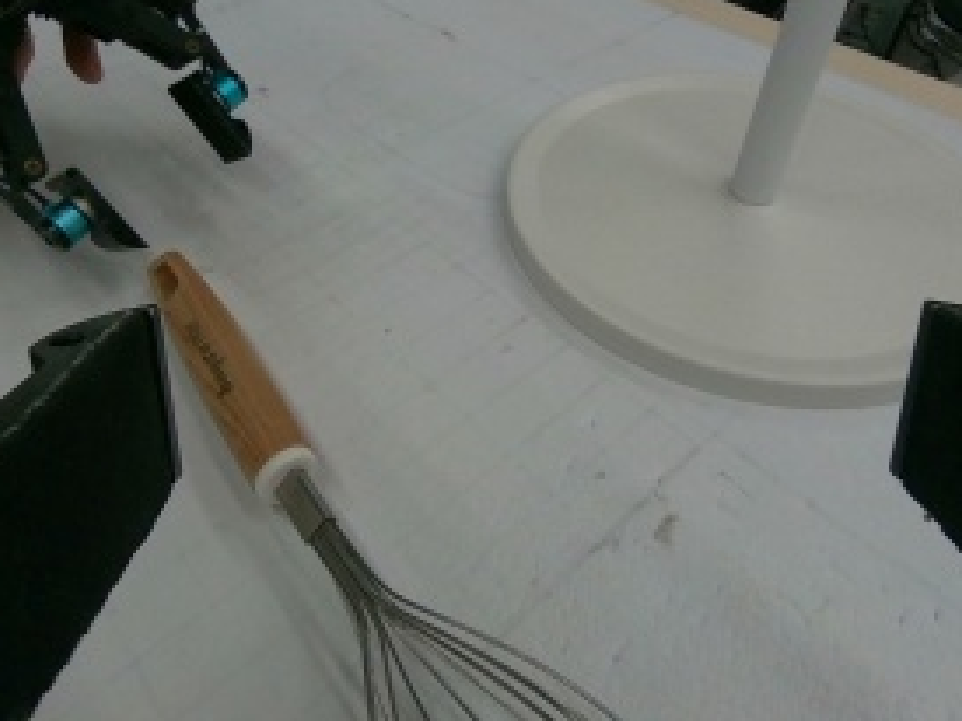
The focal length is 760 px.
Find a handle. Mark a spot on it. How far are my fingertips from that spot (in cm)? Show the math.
Where the fingertips would meet: pixel (510, 344), depth: about 11.2 cm
Handle: pixel (236, 390), depth: about 22.9 cm
Ahead = object depth - fingertip depth = 22.9 - 11.2 = 11.7 cm
Right of the fingertips: about -7.3 cm
Down from the fingertips: about 2.1 cm
Total distance = sqrt(ahead^2 + right^2 + down^2) = sqrt(11.7^2 + (-7.3)^2 + 2.1^2) = 13.9 cm
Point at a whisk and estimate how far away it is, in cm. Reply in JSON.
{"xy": [442, 673], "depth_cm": 19.3}
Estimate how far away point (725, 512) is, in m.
0.224
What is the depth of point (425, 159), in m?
0.357
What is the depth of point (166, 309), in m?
0.267
